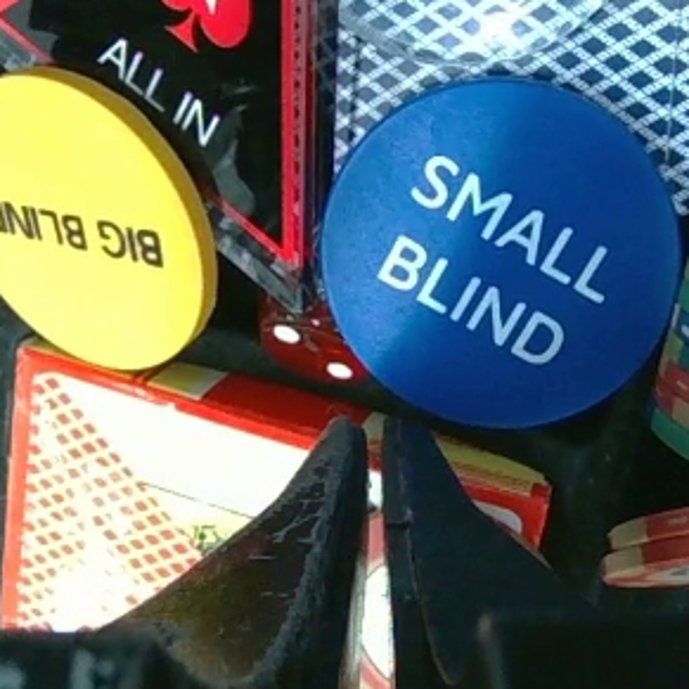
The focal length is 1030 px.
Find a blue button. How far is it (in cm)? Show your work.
Location: (498, 228)
Endpoints: (324, 217), (673, 287)
Size in the image = √((673 - 324)² + (287 - 217)²) = 356 px
Actual size ≈ 4.7 cm
Depth = focal length · actual size / size in the image = 1030 · 4.7 / 356 = 13.6 cm
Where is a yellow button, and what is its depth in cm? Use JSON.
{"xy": [74, 188], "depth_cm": 14.6}
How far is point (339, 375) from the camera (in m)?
0.158
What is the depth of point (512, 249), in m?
0.136
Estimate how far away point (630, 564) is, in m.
0.136
